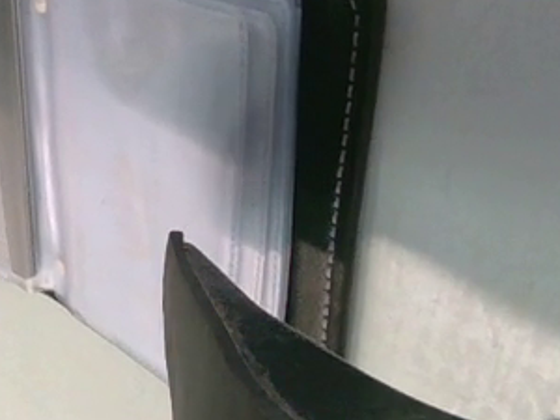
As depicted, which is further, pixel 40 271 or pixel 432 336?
pixel 40 271

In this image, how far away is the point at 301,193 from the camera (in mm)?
152

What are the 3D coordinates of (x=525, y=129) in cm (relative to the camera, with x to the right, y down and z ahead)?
(3.5, -1.2, 13.0)

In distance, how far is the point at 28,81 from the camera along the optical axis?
7.05 inches

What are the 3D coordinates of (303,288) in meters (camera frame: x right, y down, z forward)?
(0.003, 0.015, 0.161)

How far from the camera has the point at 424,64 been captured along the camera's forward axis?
5.27 inches

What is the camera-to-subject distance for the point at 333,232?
0.153 m

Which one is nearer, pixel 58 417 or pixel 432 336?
pixel 432 336

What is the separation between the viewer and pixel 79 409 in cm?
24.4

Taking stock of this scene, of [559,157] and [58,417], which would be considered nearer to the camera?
[559,157]

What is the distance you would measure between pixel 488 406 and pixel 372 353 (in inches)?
0.87

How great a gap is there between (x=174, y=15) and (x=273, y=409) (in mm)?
91

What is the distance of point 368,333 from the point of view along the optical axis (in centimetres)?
16.4

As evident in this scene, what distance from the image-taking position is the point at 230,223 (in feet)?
0.529

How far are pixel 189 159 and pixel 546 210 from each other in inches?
2.51

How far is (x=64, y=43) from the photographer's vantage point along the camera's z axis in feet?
0.551

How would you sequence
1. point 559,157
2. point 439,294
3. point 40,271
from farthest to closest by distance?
point 40,271
point 439,294
point 559,157

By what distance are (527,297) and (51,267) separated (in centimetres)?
11.9

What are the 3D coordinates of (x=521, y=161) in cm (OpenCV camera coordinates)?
(3.5, -0.8, 13.2)

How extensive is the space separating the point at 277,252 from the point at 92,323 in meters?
0.076

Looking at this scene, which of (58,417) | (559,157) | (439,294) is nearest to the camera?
(559,157)

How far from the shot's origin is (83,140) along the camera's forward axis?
0.584ft

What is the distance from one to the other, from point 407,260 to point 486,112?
0.032 meters
